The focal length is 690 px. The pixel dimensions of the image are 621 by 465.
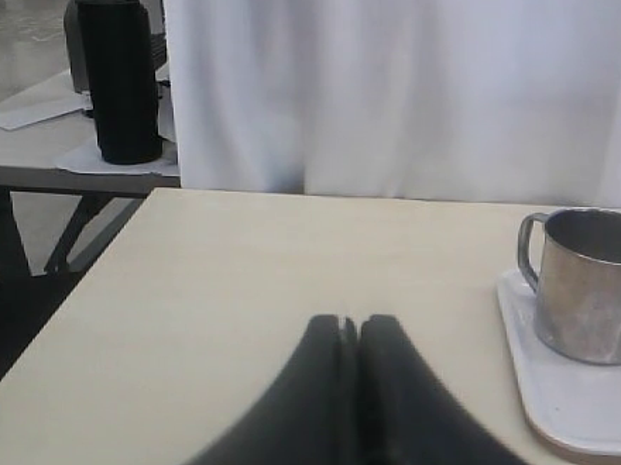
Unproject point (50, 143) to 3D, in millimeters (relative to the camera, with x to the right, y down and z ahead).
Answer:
(-346, -120, 960)

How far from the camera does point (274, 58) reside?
2.289 feet

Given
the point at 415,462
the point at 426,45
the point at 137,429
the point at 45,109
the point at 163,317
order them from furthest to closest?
1. the point at 45,109
2. the point at 426,45
3. the point at 163,317
4. the point at 137,429
5. the point at 415,462

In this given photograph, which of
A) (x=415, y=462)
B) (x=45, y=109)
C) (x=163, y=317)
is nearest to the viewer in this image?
(x=415, y=462)

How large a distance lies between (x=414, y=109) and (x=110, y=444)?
42.9 cm

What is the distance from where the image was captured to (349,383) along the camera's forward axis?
96mm

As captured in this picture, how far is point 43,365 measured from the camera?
1.675 feet

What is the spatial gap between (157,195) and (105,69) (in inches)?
7.04

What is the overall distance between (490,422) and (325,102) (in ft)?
1.259

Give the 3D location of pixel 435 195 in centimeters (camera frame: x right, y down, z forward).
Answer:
(13.7, -4.1, 75.0)

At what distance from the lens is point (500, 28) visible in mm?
647

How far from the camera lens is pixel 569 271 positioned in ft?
1.561

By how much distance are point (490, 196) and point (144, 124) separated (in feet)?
1.423

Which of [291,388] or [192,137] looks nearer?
[291,388]

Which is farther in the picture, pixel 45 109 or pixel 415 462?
pixel 45 109

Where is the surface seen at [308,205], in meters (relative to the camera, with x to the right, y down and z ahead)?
(-0.002, -0.030, 0.748)

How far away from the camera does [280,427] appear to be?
3.13 inches

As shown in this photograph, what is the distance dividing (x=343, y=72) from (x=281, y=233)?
0.173 meters

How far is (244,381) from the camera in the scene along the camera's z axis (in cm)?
48.9

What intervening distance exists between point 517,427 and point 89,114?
839 millimetres

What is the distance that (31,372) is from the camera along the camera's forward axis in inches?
19.85

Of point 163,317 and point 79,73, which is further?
point 79,73

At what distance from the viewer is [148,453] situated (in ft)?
1.418
